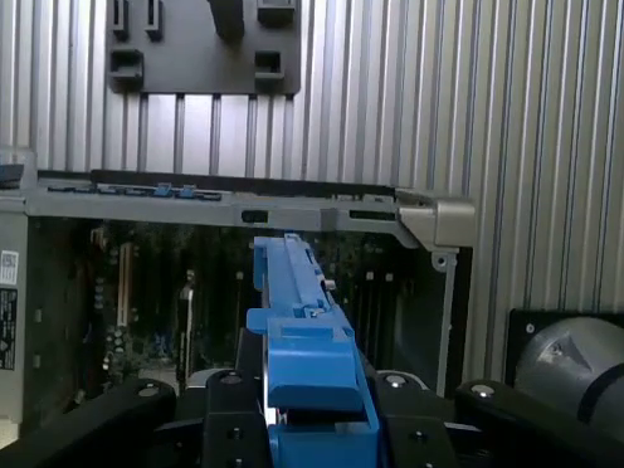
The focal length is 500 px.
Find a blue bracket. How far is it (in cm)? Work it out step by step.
Position in the image: (317, 373)
Endpoints: (269, 366), (356, 349)
Apparent span = √((356 − 269)² + (366 − 349)²) = 89 px
Actual span ≈ 2.1 cm
Depth = focal length × actual span ÷ apparent span = 500 × 2.1 ÷ 89 = 11.8 cm
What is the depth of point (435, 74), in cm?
54.8
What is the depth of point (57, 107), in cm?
53.3
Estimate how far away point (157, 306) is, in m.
0.528
